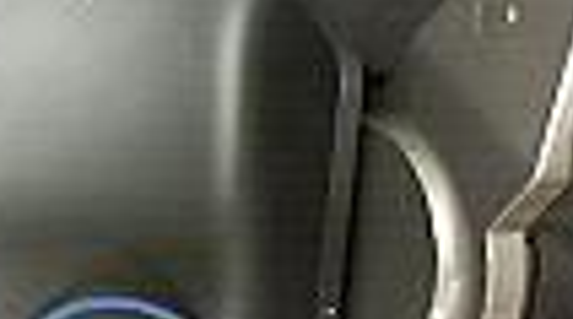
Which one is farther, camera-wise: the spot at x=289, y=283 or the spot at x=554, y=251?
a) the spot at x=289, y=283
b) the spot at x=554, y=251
a
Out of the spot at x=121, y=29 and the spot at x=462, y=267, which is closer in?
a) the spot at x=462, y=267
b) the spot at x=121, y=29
a
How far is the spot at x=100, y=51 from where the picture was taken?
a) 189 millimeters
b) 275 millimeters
a
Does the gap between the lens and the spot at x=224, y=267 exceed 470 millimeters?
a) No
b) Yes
a
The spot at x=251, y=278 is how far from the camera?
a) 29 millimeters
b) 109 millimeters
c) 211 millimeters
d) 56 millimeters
c
